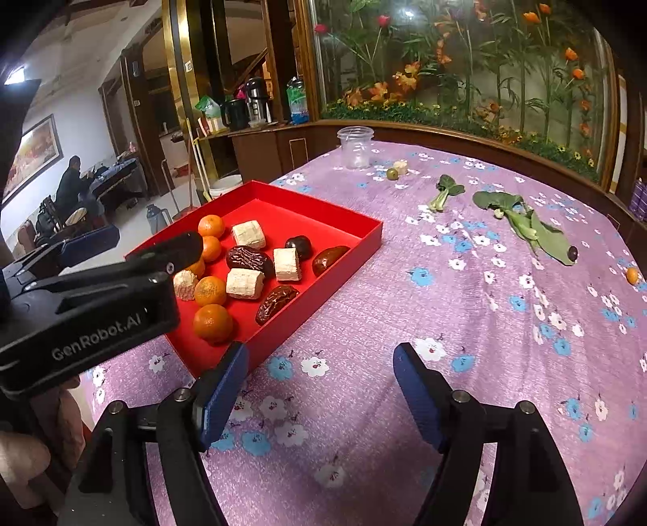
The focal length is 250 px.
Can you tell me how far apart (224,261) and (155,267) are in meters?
0.199

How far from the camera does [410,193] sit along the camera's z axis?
380mm

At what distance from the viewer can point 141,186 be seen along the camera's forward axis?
113.85 inches

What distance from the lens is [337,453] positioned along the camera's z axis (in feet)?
0.425

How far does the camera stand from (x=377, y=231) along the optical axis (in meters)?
0.258

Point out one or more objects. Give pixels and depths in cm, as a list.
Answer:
- red tray (319, 204): 30.7 cm
- purple floral tablecloth (464, 316): 19.6 cm

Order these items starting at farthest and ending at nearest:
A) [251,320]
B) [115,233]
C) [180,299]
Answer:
1. [180,299]
2. [251,320]
3. [115,233]

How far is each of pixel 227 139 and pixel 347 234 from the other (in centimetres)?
210.3

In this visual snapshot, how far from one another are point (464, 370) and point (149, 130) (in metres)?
4.008

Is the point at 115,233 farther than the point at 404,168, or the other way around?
the point at 404,168

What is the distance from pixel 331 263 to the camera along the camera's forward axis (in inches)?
9.03

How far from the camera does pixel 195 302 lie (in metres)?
0.234

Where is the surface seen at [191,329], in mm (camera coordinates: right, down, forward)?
(-121, 48, 210)

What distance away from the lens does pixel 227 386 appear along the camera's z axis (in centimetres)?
8.4

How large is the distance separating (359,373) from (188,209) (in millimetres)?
2410

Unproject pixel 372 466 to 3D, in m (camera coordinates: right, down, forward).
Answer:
(0.033, 0.117, 0.120)

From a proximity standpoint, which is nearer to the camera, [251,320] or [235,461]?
[235,461]

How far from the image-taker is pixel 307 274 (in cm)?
25.4
